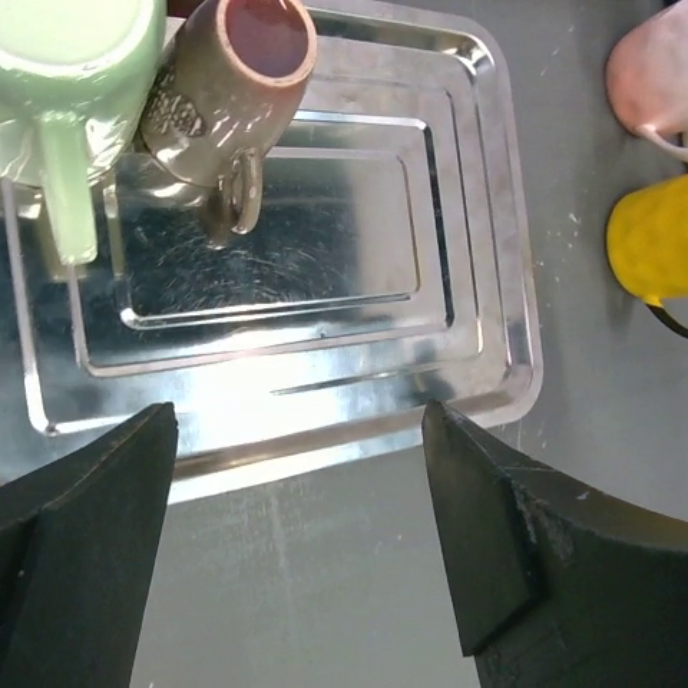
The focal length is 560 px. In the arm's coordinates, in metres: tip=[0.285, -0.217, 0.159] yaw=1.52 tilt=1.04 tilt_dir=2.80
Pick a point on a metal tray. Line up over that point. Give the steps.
Metal tray: at (301, 340)
Spot straight below the gripper: (173, 410)
Offset right in the picture: about 0.069 m
Offset up in the picture: about 0.039 m
Picture right, in the arm's axes = (cos(yaw), sin(yaw)) = (cos(1.52), sin(1.52)) = (0.051, 0.999)
Picture up, in the arm's axes = (-sin(yaw), cos(yaw)) = (-0.999, 0.051)
Move = offset right * picture right + offset up * picture up = 0.069 * (0.051, 0.999) + 0.039 * (-0.999, 0.051) = (-0.035, 0.071) m
Goal = tip + move = (0.285, -0.217) + (-0.035, 0.071) = (0.250, -0.146) m
Distance to move = sqrt((-0.035)^2 + 0.071^2) = 0.079 m
Lined up to begin with (within 0.02 m)? 0.079 >= 0.02, so no
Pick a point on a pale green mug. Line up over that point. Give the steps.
Pale green mug: at (39, 82)
Spot straight below the gripper: (173, 410)
Offset right in the picture: about -0.067 m
Offset up in the picture: about 0.104 m
Picture right, in the arm's axes = (cos(yaw), sin(yaw)) = (cos(1.52), sin(1.52)) = (0.051, 0.999)
Picture up, in the arm's axes = (-sin(yaw), cos(yaw)) = (-0.999, 0.051)
Move = offset right * picture right + offset up * picture up = -0.067 * (0.051, 0.999) + 0.104 * (-0.999, 0.051) = (-0.107, -0.062) m
Goal = tip + move = (0.285, -0.217) + (-0.107, -0.062) = (0.178, -0.279) m
Distance to move = sqrt((-0.107)^2 + (-0.062)^2) = 0.124 m
Lined up to begin with (within 0.02 m)? 0.124 >= 0.02, so no
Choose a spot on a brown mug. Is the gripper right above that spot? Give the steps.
Brown mug: at (234, 75)
Spot straight below the gripper: (173, 410)
Offset right in the picture: about -0.001 m
Offset up in the picture: about 0.126 m
Picture right, in the arm's axes = (cos(yaw), sin(yaw)) = (cos(1.52), sin(1.52)) = (0.051, 0.999)
Picture up, in the arm's axes = (-sin(yaw), cos(yaw)) = (-0.999, 0.051)
Move = offset right * picture right + offset up * picture up = -0.001 * (0.051, 0.999) + 0.126 * (-0.999, 0.051) = (-0.126, 0.005) m
Goal = tip + move = (0.285, -0.217) + (-0.126, 0.005) = (0.159, -0.212) m
Distance to move = sqrt((-0.126)^2 + 0.005^2) = 0.126 m
Lined up (within 0.02 m)? 0.126 >= 0.02, so no
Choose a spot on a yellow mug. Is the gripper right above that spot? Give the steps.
Yellow mug: at (677, 230)
Spot straight below the gripper: (173, 410)
Offset right in the picture: about 0.316 m
Offset up in the picture: about 0.117 m
Picture right, in the arm's axes = (cos(yaw), sin(yaw)) = (cos(1.52), sin(1.52)) = (0.051, 0.999)
Picture up, in the arm's axes = (-sin(yaw), cos(yaw)) = (-0.999, 0.051)
Move = offset right * picture right + offset up * picture up = 0.316 * (0.051, 0.999) + 0.117 * (-0.999, 0.051) = (-0.101, 0.322) m
Goal = tip + move = (0.285, -0.217) + (-0.101, 0.322) = (0.184, 0.105) m
Distance to move = sqrt((-0.101)^2 + 0.322^2) = 0.337 m
Lined up (within 0.02 m)? 0.337 >= 0.02, so no
